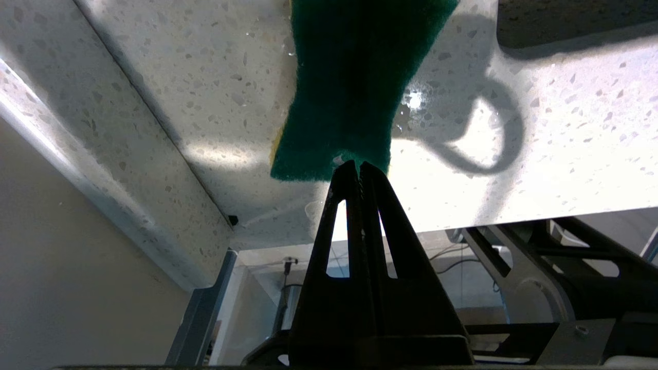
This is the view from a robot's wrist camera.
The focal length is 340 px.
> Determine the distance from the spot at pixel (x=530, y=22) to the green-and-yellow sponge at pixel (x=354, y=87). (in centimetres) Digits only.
9.4
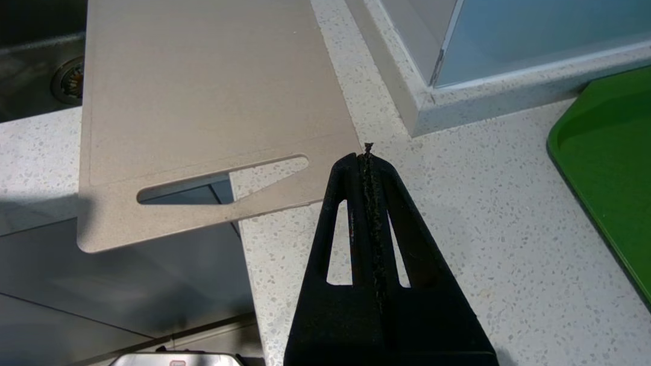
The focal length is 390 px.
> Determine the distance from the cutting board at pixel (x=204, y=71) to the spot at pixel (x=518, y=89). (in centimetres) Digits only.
30.0
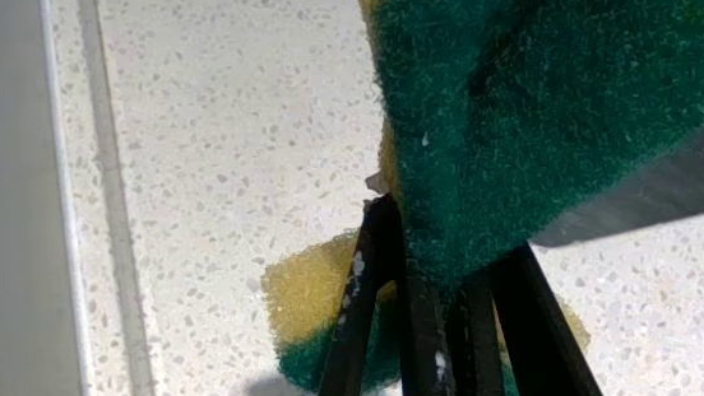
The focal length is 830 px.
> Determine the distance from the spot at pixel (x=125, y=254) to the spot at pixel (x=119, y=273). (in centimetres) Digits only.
1.8
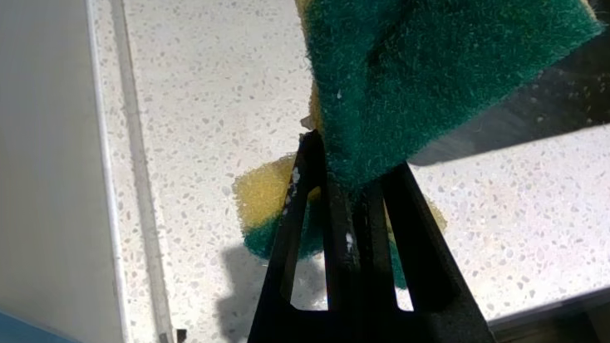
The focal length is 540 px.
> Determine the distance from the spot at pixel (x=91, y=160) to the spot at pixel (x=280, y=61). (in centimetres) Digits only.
15.6
